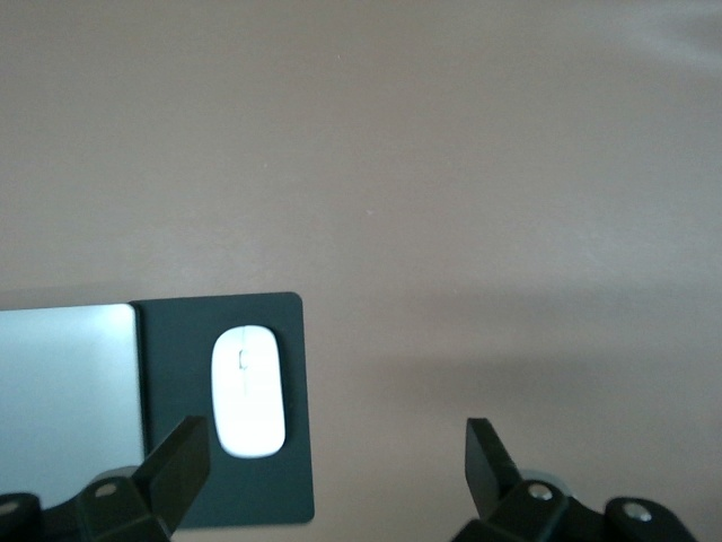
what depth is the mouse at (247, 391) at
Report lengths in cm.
~37.6 centimetres
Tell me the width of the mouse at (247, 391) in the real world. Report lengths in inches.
~2.3 inches
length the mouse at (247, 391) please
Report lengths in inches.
~4.5 inches
